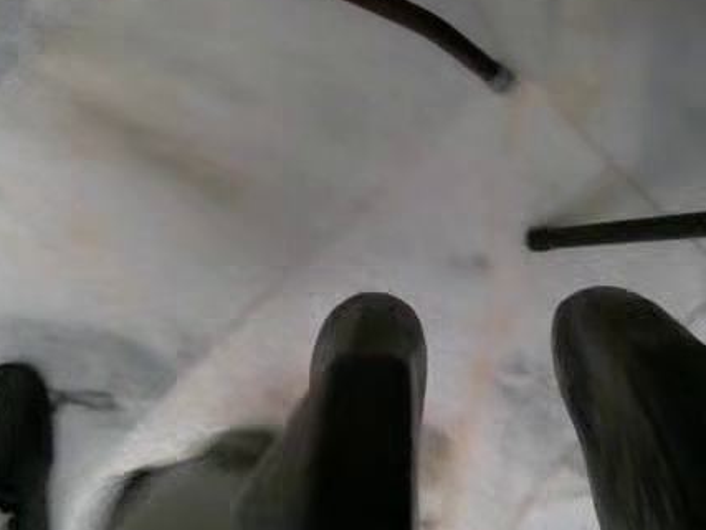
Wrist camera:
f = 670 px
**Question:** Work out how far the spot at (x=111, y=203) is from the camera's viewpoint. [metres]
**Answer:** 0.625 m

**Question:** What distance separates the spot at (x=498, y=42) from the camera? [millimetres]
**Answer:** 655 mm

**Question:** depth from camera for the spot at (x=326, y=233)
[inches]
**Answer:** 25.0 in

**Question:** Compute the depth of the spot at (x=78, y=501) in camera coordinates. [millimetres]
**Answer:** 626 mm

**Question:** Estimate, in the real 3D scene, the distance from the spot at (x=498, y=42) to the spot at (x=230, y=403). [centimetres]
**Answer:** 43.8 cm

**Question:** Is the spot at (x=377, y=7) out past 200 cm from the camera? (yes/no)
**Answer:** no

